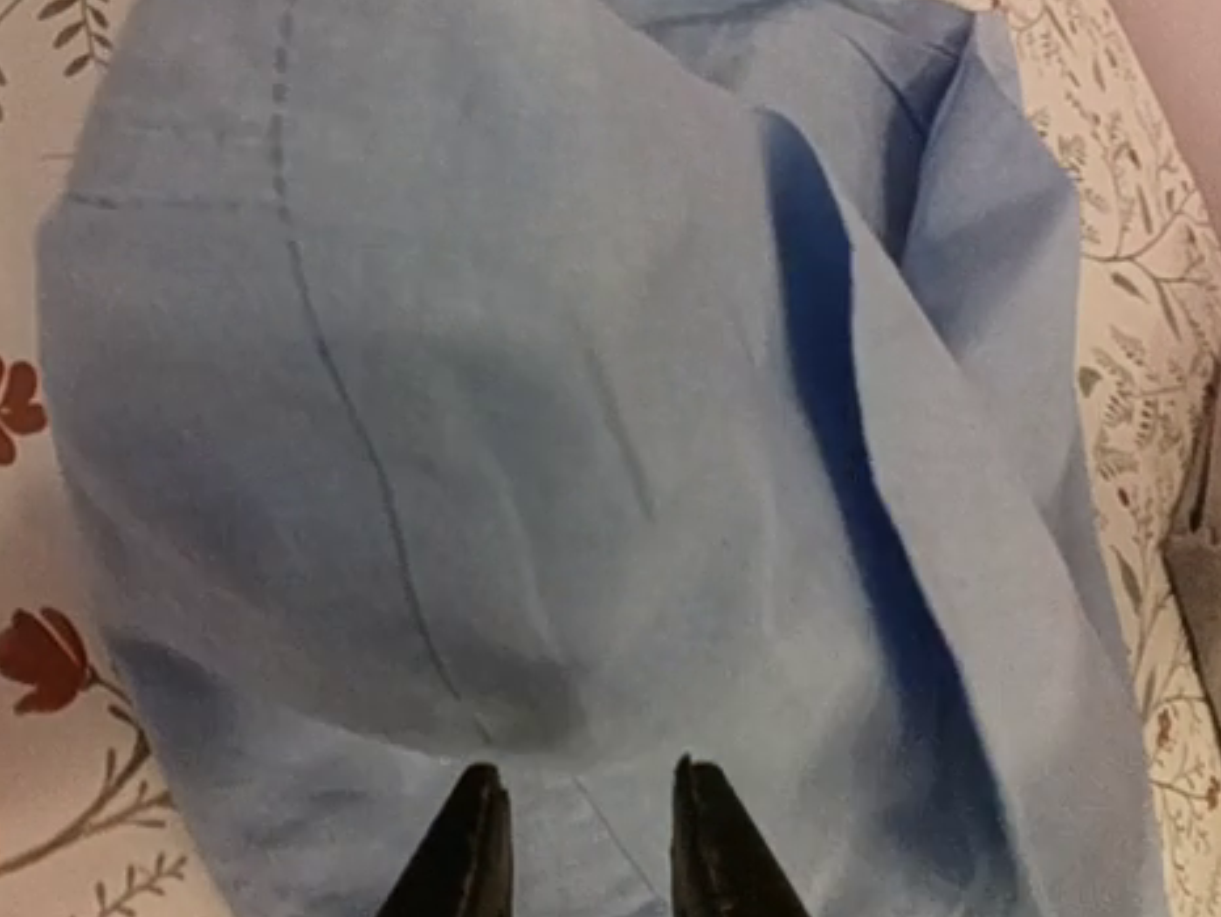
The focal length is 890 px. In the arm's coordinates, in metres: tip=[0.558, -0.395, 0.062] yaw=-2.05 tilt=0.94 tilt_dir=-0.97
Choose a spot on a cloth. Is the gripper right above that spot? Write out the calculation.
Cloth: pixel (546, 383)
Going straight down, the gripper lands at: (428, 754)
Gap right in the image ≈ -0.021 m (measured in the arm's xy plane; from this camera angle, the point appears right of the landing spot)
Gap up in the image ≈ 0.040 m
Image right, in the arm's axes = (cos(yaw), sin(yaw)) = (cos(-2.05), sin(-2.05)) = (-0.461, -0.887)
Image up, in the arm's axes = (-sin(yaw), cos(yaw)) = (0.887, -0.461)
Move = gap right × image right + gap up × image up = -0.021 × (-0.461, -0.887) + 0.040 × (0.887, -0.461) = (0.045, 0.000) m
New position = tip + move = (0.558, -0.395) + (0.045, 0.000) = (0.603, -0.395) m
Length of the move = √(0.045² + 0.000²) = 0.045 m
Lined up (within 0.02 m)? 0.045 ≥ 0.02, so no
